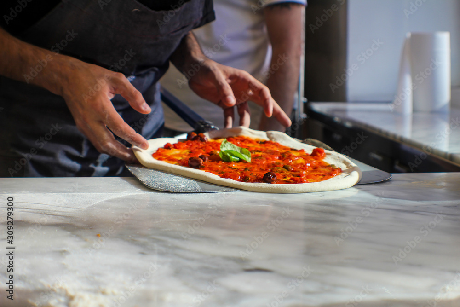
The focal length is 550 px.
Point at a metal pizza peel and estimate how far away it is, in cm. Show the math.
Position in the image: (205, 187)
Edge pixels: (126, 165), (391, 176)
Size in pixels = √((391 - 126)² + (176 - 165)²) = 265 px
Real size ≈ 39.2 cm
Distance from the camera = focal length · real size / size in pixels = 550 · 39.2 / 265 = 81.4 cm
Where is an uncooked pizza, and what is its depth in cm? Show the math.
Position in the image: (250, 162)
Edge pixels: (133, 149), (359, 173)
Size in pixels = √((359 - 133)² + (173 - 149)²) = 227 px
Real size ≈ 35.9 cm
Distance from the camera = focal length · real size / size in pixels = 550 · 35.9 / 227 = 87.0 cm
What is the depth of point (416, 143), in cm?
99.3
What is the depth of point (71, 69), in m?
0.91
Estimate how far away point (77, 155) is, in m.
1.04
